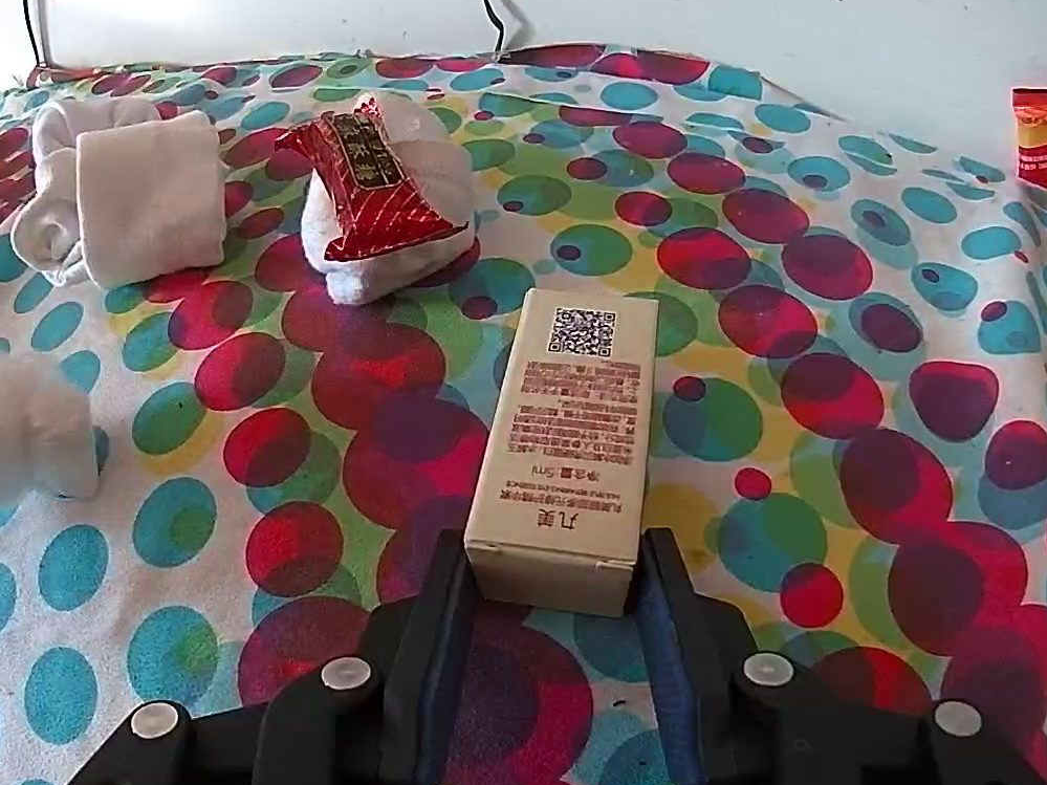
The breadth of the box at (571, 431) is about 2.8 cm.
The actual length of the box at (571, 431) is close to 6.6 cm.
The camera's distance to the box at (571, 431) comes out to 11.6 cm.
